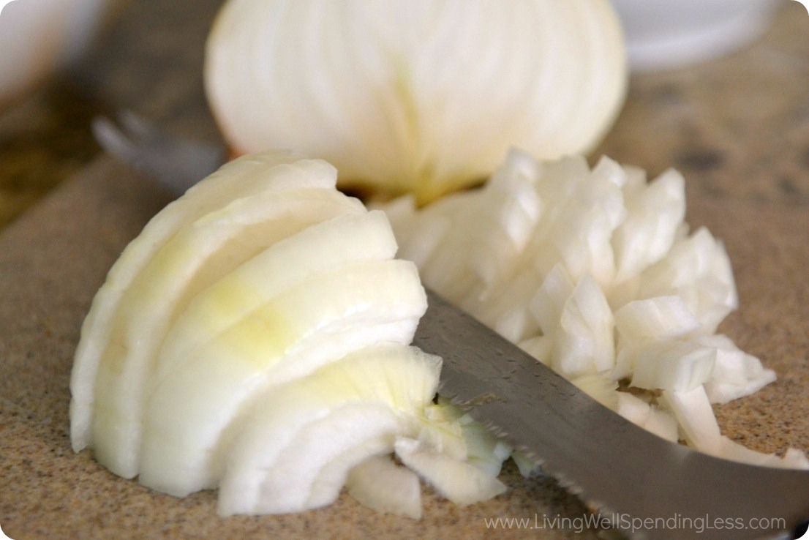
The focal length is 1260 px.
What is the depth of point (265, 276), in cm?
22.7
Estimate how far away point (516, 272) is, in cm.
27.3
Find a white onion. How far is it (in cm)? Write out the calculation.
Position in the image: (268, 353)
Opposite edges: (106, 282), (508, 454)
Size in the image = sqrt((508 - 106)**2 + (454 - 282)**2) = 437 px
Physical size ~ 8.0 cm
Depth = focal length * physical size / size in the image = 1260 * 8.0 / 437 = 23.1 cm
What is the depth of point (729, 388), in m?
0.258
